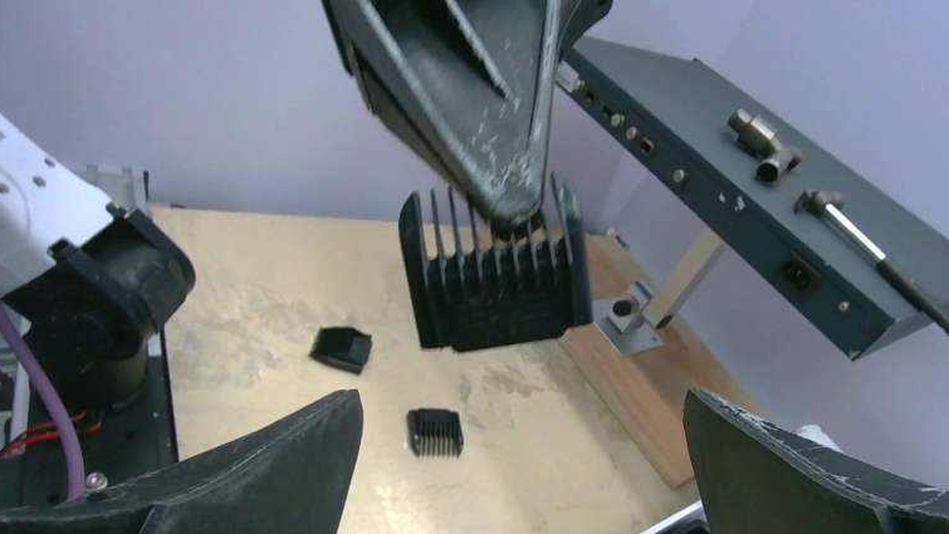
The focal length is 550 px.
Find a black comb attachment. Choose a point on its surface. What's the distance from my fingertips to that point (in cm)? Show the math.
Where the fingertips would meet: pixel (522, 406), depth ≈ 14.8 cm
Black comb attachment: pixel (498, 292), depth ≈ 14.6 cm
Forward = object depth - fingertip depth = 14.6 - 14.8 = -0.2 cm
Right of the fingertips ≈ -0.6 cm
Down from the fingertips ≈ -3.1 cm
Straight-line distance = √(forward² + right² + down²) = √((-0.2)² + (-0.6)² + (-3.1)²) = 3.2 cm
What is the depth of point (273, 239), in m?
0.615
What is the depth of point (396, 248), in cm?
70.2
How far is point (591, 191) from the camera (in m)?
0.942
